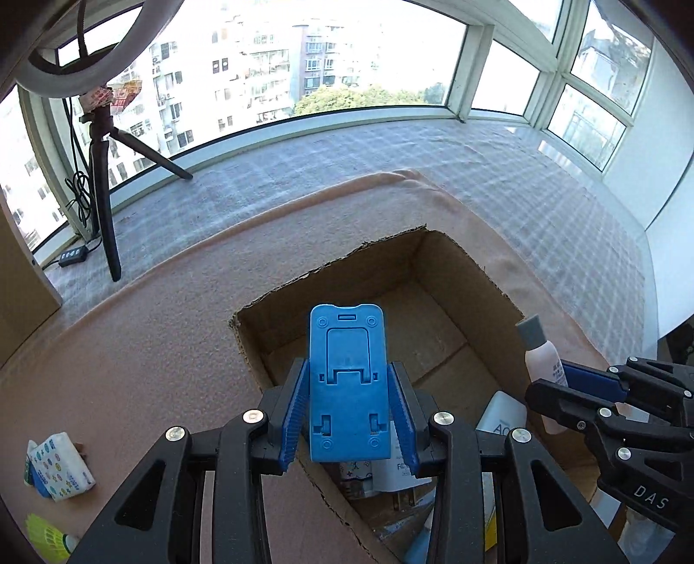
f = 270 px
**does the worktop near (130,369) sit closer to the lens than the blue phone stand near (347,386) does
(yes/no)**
No.

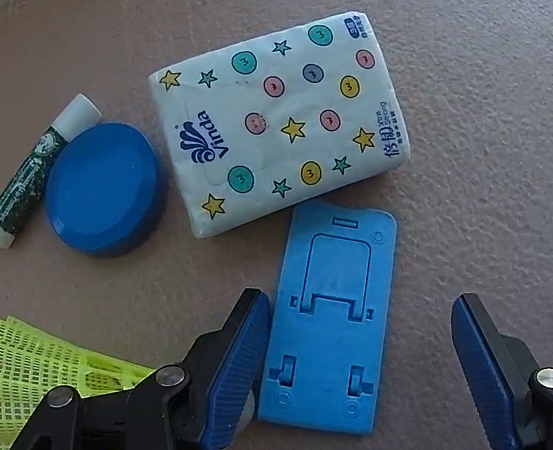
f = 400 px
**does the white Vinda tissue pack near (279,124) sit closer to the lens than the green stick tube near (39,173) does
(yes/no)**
Yes.

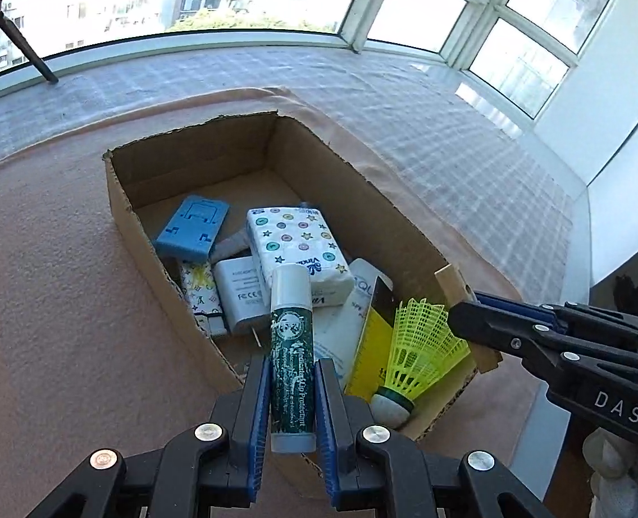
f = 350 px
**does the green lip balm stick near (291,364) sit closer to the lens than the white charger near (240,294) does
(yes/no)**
Yes.

